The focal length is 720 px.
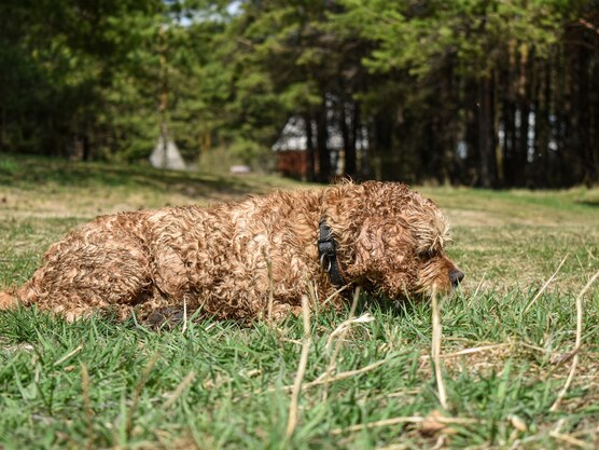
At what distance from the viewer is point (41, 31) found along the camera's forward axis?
1962 centimetres

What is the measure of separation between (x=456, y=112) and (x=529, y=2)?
583 inches

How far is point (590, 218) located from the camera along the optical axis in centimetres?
1691

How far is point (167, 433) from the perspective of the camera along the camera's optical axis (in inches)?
99.7

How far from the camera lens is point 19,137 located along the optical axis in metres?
35.0

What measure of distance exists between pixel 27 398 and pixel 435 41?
22.6m

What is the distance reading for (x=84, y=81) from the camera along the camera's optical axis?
111ft

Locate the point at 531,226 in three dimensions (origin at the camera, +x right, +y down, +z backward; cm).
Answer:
(451, 2, -1398)

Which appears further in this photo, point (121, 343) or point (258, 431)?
point (121, 343)

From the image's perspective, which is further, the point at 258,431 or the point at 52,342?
the point at 52,342

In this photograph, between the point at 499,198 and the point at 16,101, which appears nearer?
the point at 499,198

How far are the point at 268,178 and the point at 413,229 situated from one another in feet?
86.9

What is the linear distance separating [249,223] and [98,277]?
1.00 m

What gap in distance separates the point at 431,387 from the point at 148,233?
2413mm

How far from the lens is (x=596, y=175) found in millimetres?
26015

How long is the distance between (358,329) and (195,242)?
47.4 inches

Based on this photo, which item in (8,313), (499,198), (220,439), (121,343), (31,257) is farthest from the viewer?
(499,198)

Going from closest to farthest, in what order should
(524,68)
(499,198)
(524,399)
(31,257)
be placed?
(524,399)
(31,257)
(499,198)
(524,68)

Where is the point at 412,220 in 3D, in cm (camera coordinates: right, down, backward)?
(67, -3, -429)

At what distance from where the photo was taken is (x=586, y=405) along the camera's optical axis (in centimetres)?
280

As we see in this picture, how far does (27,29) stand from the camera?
2458 centimetres

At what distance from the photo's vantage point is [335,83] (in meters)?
39.4

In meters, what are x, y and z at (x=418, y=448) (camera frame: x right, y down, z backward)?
(0.41, 0.76, -2.47)
